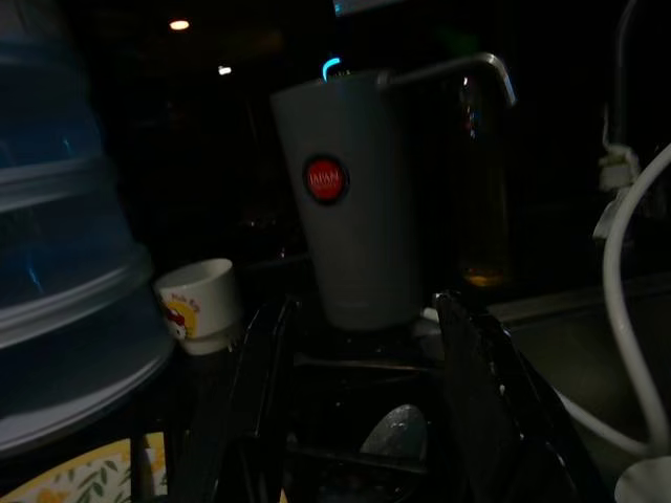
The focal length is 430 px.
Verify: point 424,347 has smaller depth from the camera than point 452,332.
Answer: No.
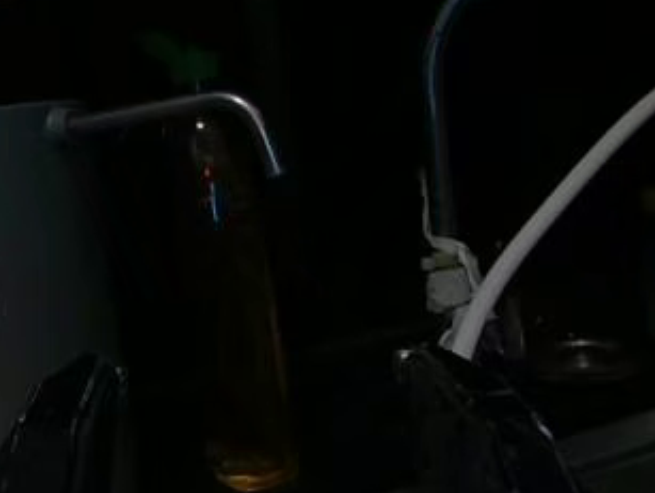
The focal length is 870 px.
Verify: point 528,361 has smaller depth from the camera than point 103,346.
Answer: No.
